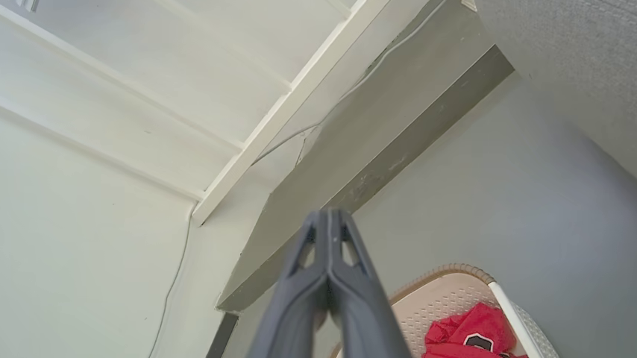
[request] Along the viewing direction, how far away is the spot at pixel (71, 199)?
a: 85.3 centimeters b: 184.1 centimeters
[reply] a: 85.3 centimeters
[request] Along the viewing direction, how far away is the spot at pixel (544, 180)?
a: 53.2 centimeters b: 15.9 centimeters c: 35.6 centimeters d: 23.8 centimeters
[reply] a: 53.2 centimeters
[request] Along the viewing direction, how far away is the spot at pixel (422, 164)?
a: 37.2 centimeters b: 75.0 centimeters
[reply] b: 75.0 centimeters
